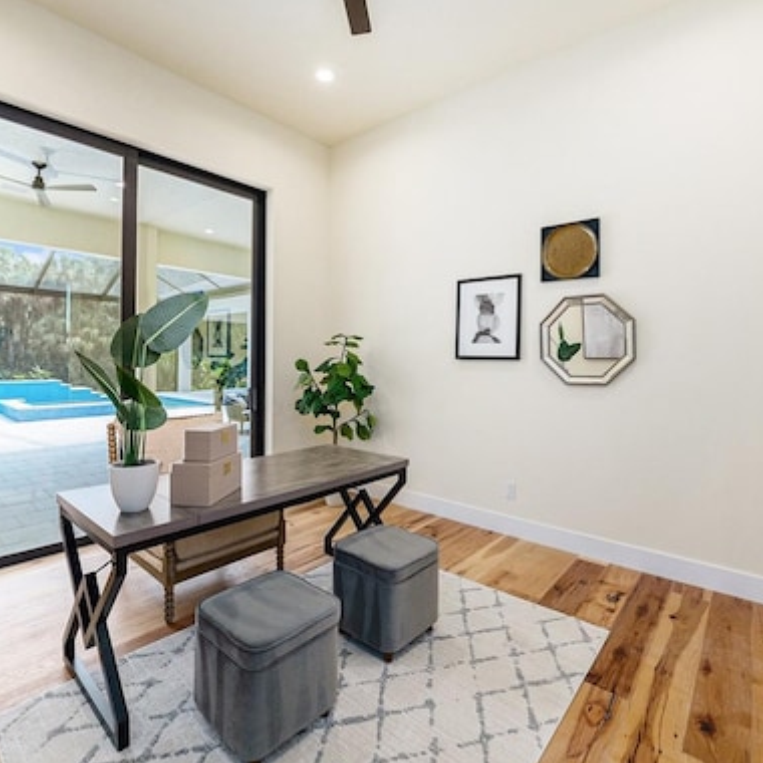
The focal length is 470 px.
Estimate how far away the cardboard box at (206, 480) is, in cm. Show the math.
Opposite edges: (170, 487), (241, 477)
Real size: about 26.7 cm
Size in pixels = sqrt((241 - 170)^2 + (487 - 477)^2) = 72 px
Distance from the camera = focal length * real size / size in pixels = 470 * 26.7 / 72 = 174.3 cm
